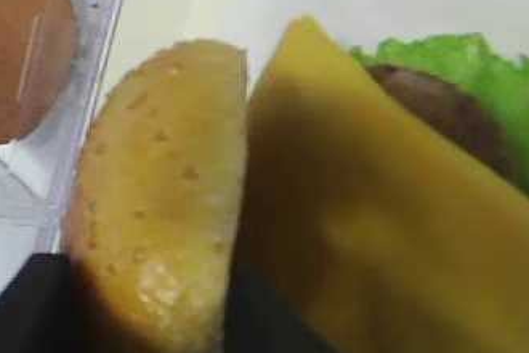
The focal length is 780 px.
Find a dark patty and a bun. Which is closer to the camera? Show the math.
Dark patty: at (443, 106), depth: about 14.5 cm
Bun: at (156, 177), depth: about 11.1 cm
Compare the depths: 11.1 < 14.5
Closer: bun
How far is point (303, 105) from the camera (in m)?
0.154
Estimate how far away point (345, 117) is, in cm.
14.6
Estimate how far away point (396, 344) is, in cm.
12.9
